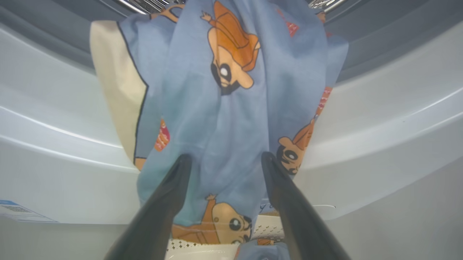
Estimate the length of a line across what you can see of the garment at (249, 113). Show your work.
True span ≈ 14.0 cm
Opposite edges: (121, 143), (324, 96)
Apparent span = sqrt((324 - 121)^2 + (143 - 96)^2) = 208 px
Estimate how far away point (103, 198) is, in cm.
22.4
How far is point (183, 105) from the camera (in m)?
0.097
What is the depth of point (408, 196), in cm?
50.4
